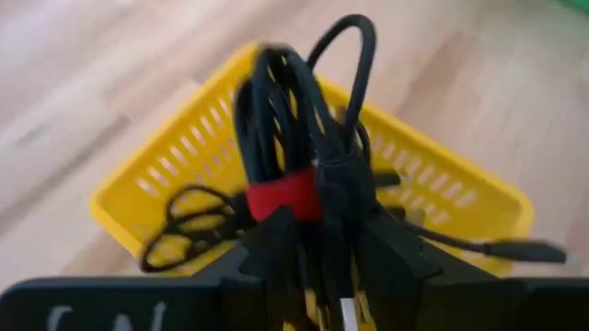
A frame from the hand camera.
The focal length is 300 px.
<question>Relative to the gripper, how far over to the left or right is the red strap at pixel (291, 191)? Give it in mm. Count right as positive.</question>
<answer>-12</answer>
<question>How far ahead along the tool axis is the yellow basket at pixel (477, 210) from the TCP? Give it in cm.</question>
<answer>2.5</answer>
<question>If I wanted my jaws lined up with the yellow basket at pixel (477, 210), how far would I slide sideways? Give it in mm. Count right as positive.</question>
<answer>73</answer>
